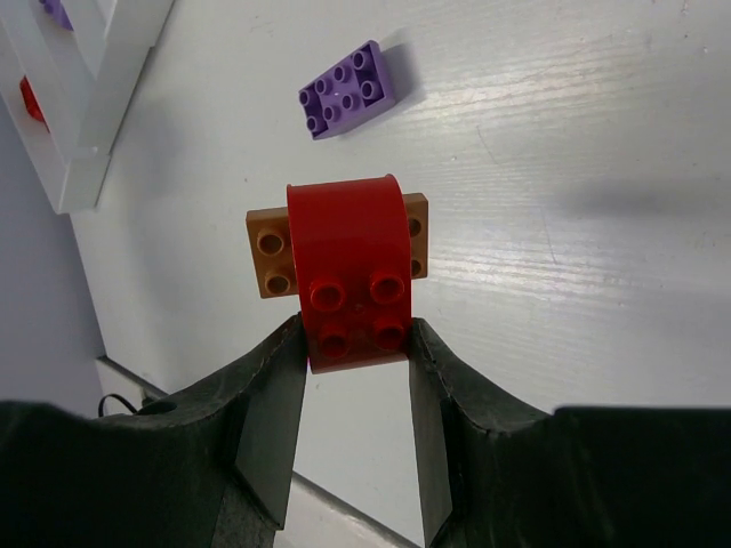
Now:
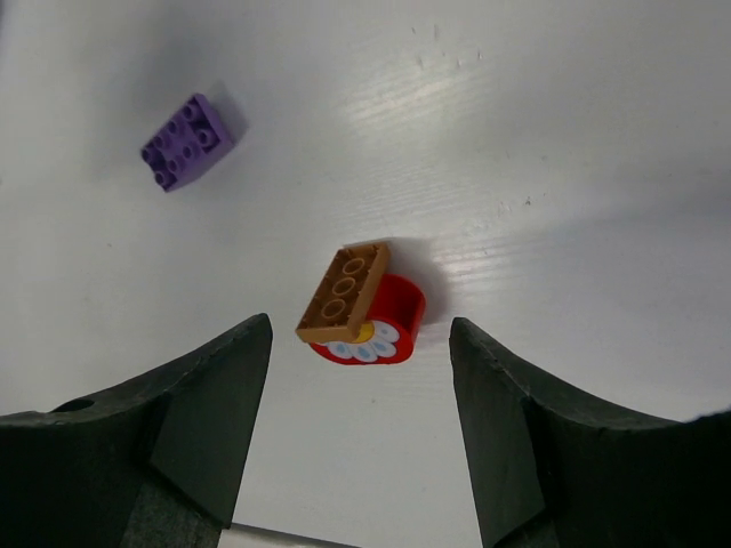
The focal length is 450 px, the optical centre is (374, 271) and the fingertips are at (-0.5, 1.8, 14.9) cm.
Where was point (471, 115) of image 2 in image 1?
[697, 118]
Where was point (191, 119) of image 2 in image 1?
[359, 67]
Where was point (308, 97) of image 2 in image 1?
[494, 64]
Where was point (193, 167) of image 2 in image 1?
[348, 118]
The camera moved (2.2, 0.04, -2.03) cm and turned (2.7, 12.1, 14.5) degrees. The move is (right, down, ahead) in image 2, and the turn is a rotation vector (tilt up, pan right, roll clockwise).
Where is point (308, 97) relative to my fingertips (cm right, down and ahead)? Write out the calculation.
Same point in image 1: (494, 64)
Lens distortion: small
Corrected for the turn = (494, 64) rotated by (-2.7, -12.1, -14.5) degrees = (346, 82)
Disparity in x = 346 - 308 = 38 px
Pixels from centre = 346 - 374 = -28 px
Depth = (focal length * move right - pixels from centre * move ahead) / disparity = (450 * 2.2 - (-28) * (-2.03)) / 38 = (990 - 56.84) / 38 = 933.16 / 38 = 24.6 cm
Right of the camera = (x - centre x) * depth / focal length = (308 - 374) * 24.6 / 450 = -3.6 cm
Down from the camera = (y - centre y) * depth / focal length = (97 - 271) * 24.6 / 450 = -9.5 cm
Offset = (right, down, depth) - fingertips = (-3.6, -9.5, 24.6) - (-0.5, 1.8, 14.9) = (-3.1, -11.3, 9.7) cm
Would closing now pinch that exact spot? no
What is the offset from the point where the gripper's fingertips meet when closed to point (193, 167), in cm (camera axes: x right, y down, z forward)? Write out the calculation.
Same point in image 1: (348, 118)
Lens distortion: small, but the point shifts too little to triangulate reliably
Depth by eye: about 26.7 cm
Right of the camera = (x - centre x) * depth / focal length = (193 - 374) * 26.7 / 450 = -10.7 cm
Down from the camera = (y - centre y) * depth / focal length = (167 - 271) * 26.7 / 450 = -6.2 cm
Offset = (right, down, depth) - fingertips = (-10.7, -6.2, 26.7) - (-0.5, 1.8, 14.9) = (-10.2, -8.0, 11.8) cm
Would closing now pinch that exact spot? no
